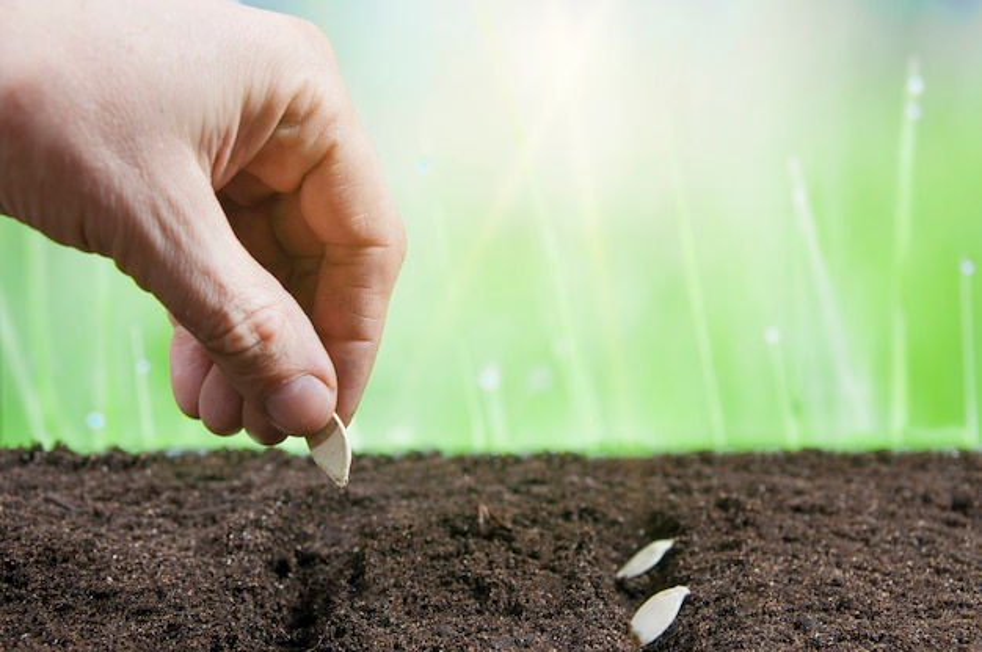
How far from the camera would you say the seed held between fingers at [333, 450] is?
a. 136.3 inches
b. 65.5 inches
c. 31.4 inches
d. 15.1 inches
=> d
